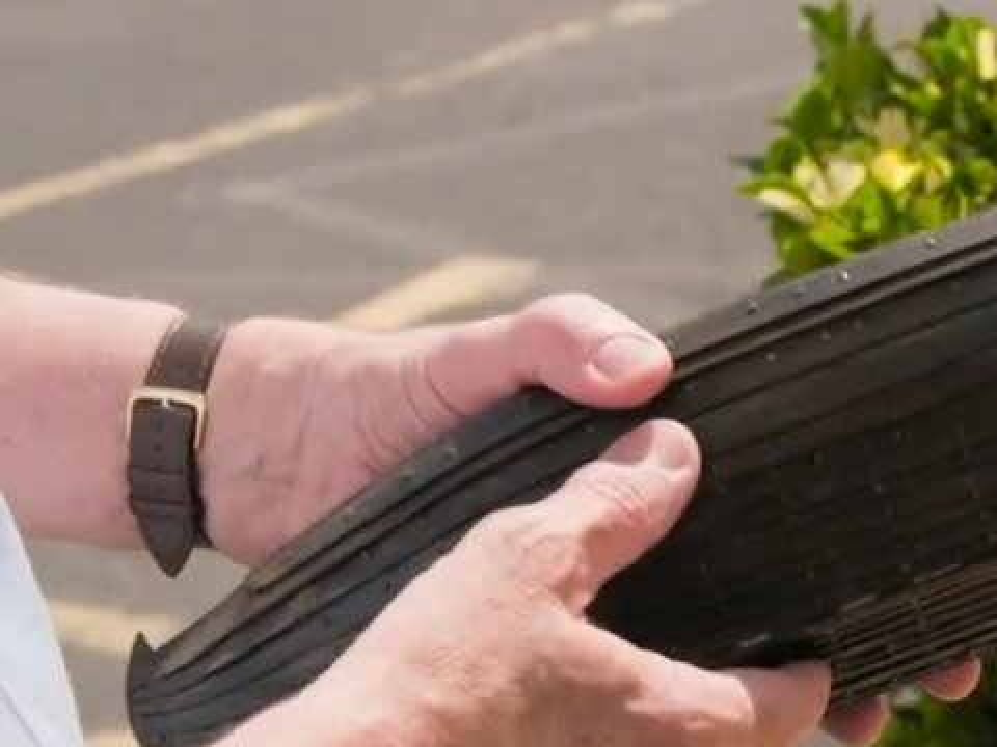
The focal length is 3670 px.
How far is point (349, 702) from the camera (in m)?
0.81
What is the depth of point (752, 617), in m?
0.85
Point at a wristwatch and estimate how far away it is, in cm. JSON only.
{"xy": [171, 440], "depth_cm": 95.3}
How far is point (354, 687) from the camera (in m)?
0.81
